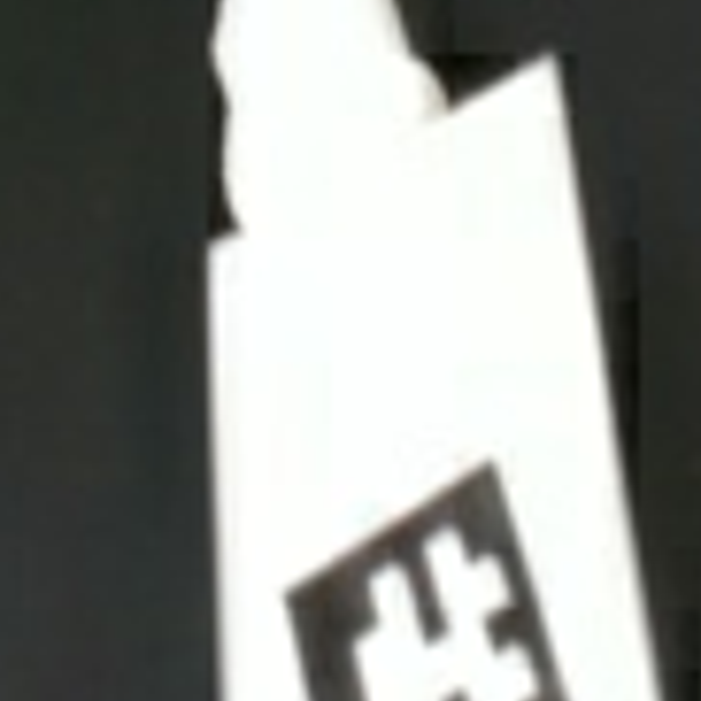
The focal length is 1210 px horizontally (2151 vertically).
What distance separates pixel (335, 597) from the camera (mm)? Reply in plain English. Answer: In this image, the depth of pixel (335, 597) is roughly 101 millimetres.
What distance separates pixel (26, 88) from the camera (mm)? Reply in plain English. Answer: In this image, the depth of pixel (26, 88) is roughly 163 millimetres.
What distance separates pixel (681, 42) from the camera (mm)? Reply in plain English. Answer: In this image, the depth of pixel (681, 42) is roughly 163 millimetres.
